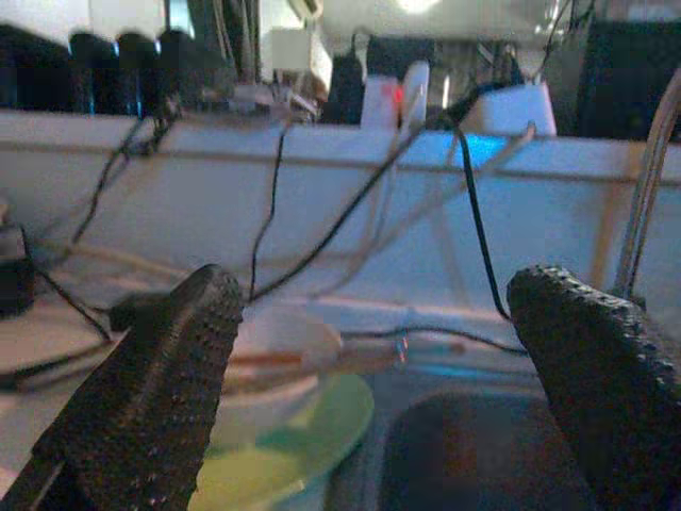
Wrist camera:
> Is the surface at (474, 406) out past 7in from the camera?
Yep.
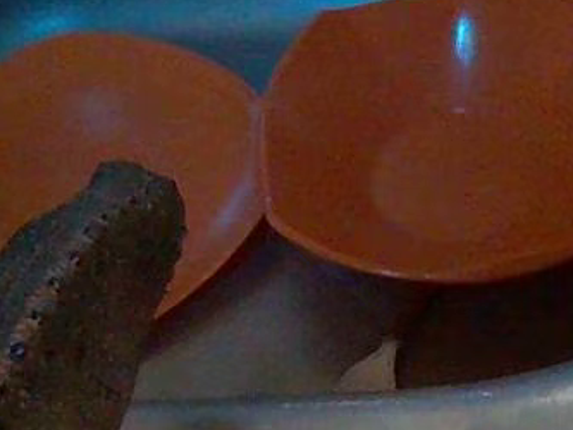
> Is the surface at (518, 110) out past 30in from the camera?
Nope.
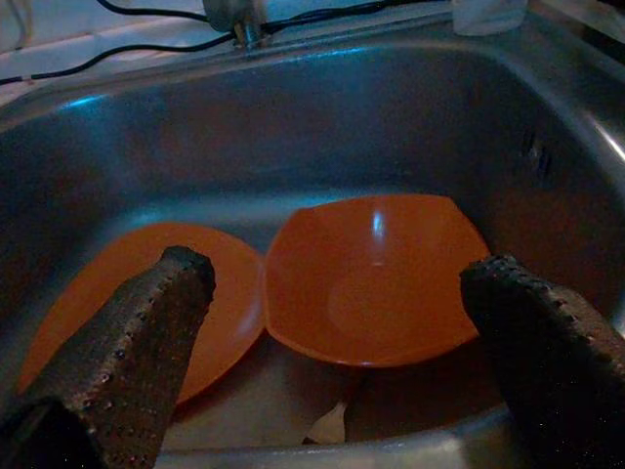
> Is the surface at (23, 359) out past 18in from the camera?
Nope.
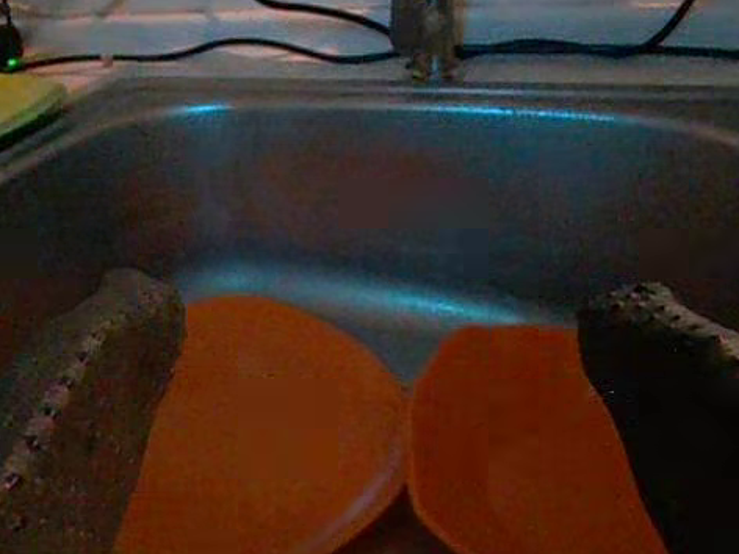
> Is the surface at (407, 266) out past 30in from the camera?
Nope.
